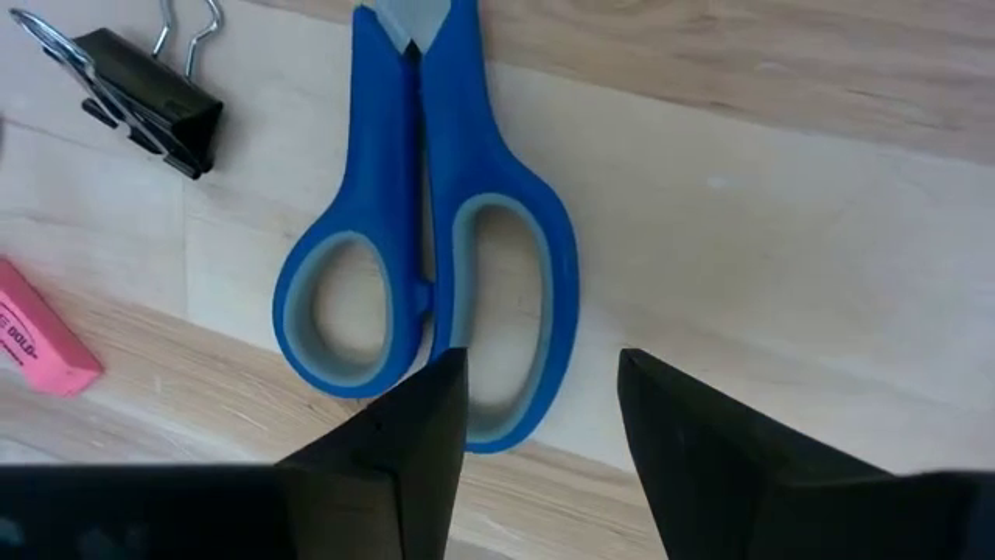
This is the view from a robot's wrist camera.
(1) In a right-to-left scan of the image, is the clip at [146, 98] met before or after the midpoint?
Solution: After.
(2) If the photo were read like a map with north at the top, which of the eraser at [59, 366] or the clip at [146, 98] would be further north?
Solution: The clip.
(3) Measuring sideways from the eraser at [59, 366], which edge of the frame, left or right, could a ruler reach only in the longest distance?
Solution: Right.
